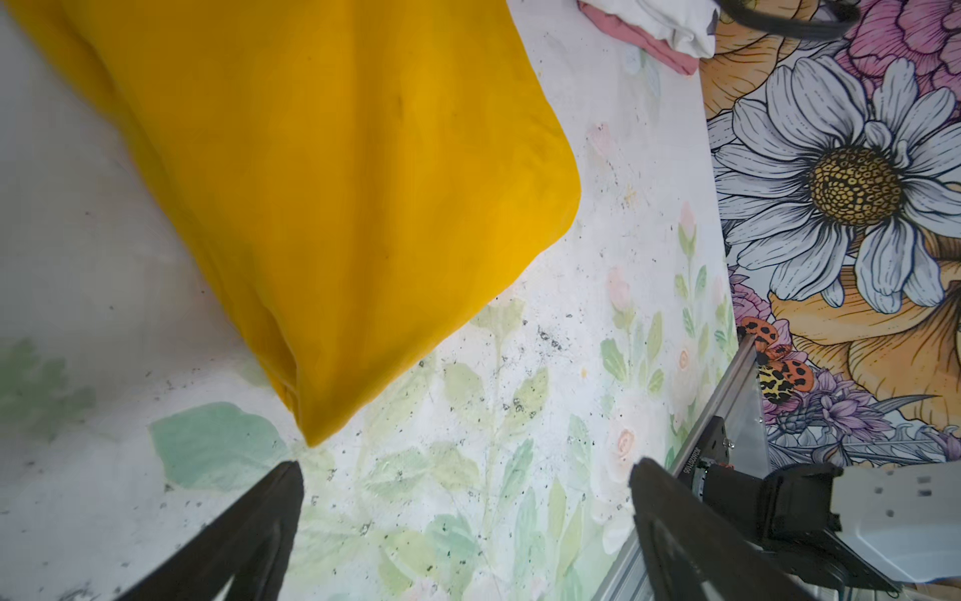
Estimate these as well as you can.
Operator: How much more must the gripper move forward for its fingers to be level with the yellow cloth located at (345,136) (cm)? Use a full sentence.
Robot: Only counting the approach direction, the yellow cloth located at (345,136) is forward of the fingertip plane by 8.5 centimeters.
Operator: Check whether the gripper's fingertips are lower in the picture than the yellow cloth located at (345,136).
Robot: Yes.
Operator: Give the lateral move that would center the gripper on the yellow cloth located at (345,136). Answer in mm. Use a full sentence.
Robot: Seen from the wrist camera, the yellow cloth located at (345,136) is offset from the fingertips by 47 millimeters left.
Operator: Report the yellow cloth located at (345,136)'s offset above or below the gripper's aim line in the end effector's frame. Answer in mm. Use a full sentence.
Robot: For the arm to point straight at the yellow cloth located at (345,136), its up/down shift in the end effector's frame is 79 millimeters up.
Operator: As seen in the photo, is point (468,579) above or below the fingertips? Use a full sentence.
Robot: Point (468,579) appears below the fingertips in the photo.
